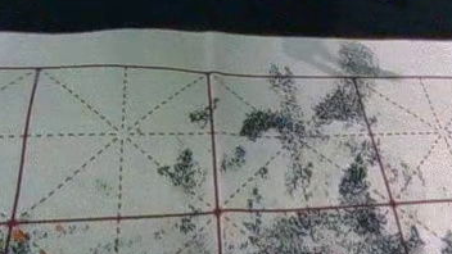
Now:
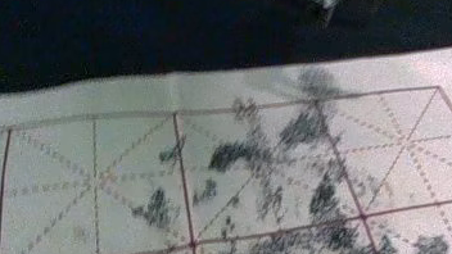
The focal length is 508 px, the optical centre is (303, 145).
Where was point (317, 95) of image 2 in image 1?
[356, 72]
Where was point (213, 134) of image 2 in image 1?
[247, 99]
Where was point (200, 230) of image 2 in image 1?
[227, 197]
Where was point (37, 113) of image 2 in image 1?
[68, 56]
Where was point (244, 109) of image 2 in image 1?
[280, 77]
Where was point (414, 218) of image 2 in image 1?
[444, 212]
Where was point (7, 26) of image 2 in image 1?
out of view
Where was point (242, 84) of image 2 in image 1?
[280, 51]
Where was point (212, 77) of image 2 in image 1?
[250, 40]
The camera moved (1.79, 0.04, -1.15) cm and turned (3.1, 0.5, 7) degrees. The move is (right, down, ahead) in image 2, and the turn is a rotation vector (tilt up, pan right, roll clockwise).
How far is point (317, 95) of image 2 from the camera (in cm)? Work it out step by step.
Same point in image 1: (356, 72)
Lens distortion: small
Without the rotation = (356, 72) rotated by (-3.1, -0.5, -7) degrees = (344, 94)
Parallax in x = 344 - 317 = 27 px
Pixels from centre = 344 - 303 = 41 px
Depth = (focal length * move right - pixels from centre * move ahead) / parallax = (508 * 1.79 - 41 * (-1.15)) / 27 = (909.32 - (-47.15)) / 27 = 956.47 / 27 = 35.4 cm
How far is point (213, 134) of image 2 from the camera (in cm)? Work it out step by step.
Same point in image 1: (247, 99)
Lens distortion: small
Without the rotation = (247, 99) rotated by (-3.1, -0.5, -7) degrees = (239, 134)
Parallax in x = 239 - 213 = 26 px
Pixels from centre = 239 - 303 = -64 px
Depth = (focal length * move right - pixels from centre * move ahead) / parallax = (508 * 1.79 - (-64) * (-1.15)) / 26 = (909.32 - 73.6) / 26 = 835.72 / 26 = 32.1 cm
